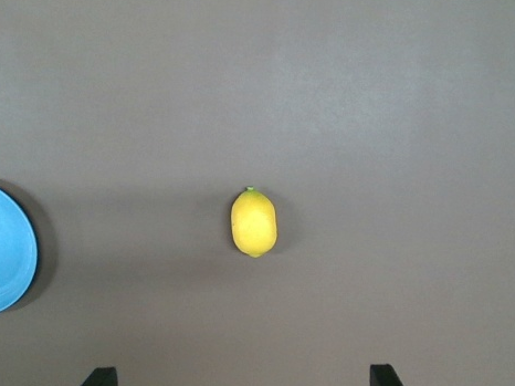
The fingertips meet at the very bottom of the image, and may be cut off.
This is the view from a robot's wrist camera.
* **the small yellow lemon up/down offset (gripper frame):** 0.005 metres up
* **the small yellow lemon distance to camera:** 0.549 metres
